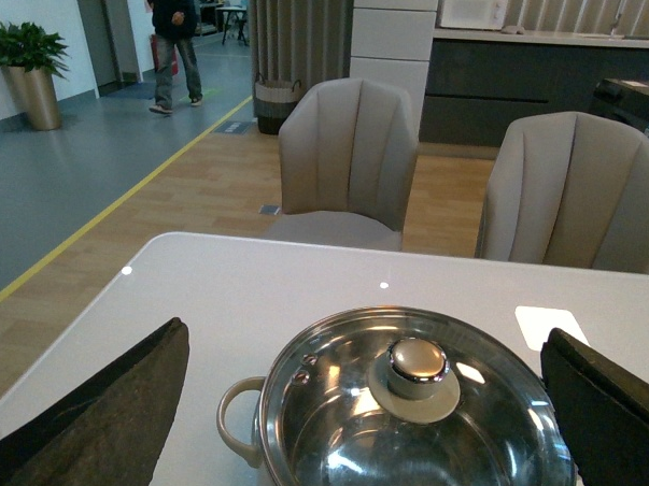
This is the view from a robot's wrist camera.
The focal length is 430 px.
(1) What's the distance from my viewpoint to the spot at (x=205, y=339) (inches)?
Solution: 23.7 inches.
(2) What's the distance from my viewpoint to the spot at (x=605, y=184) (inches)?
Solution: 43.2 inches.
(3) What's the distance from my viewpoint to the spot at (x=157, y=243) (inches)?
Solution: 32.2 inches.
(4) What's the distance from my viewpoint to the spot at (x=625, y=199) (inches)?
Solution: 42.6 inches.
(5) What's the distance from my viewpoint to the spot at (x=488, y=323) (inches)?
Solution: 25.5 inches.
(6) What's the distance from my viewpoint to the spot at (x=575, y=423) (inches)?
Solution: 3.4 inches.
